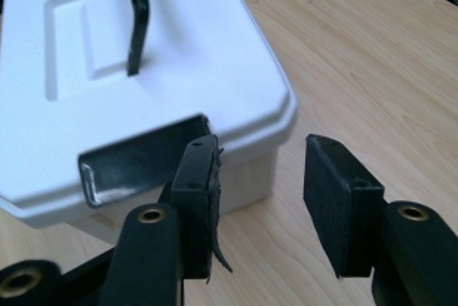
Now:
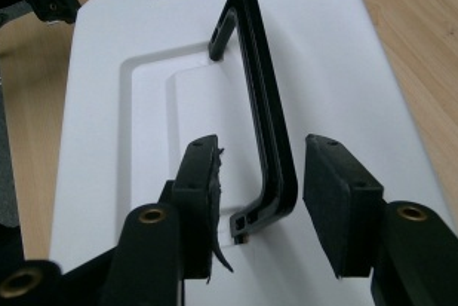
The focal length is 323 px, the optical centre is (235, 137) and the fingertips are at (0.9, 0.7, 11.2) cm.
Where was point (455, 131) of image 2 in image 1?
[320, 61]
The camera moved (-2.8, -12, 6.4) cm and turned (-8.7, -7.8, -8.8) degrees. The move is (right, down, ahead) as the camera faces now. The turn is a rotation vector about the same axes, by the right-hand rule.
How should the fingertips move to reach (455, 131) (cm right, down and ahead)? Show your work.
Same point in image 1: (320, 61)
Lens distortion: small
With the camera's turn undone = (320, 61) rotated by (8.7, 7.8, 8.8) degrees = (390, 21)
Shift in y = 21 - 131 = -110 px
Pixels from centre = 21 - 137 = -116 px
Depth = (focal length * move down - pixels from centre * move ahead) / shift = (323 * (-12) - (-116) * 6.4) / (-110) = (-3876 - (-742.4)) / (-110) = -3133.6 / (-110) = 28.5 cm
Right of the camera: about 19.6 cm
Down from the camera: about -0.6 cm
Offset = (right, down, depth) - fingertips = (19.6, -0.6, 28.5) - (0.9, 0.7, 11.2) = (18.7, -1.3, 17.3) cm
Would the fingertips close on that exact spot? no
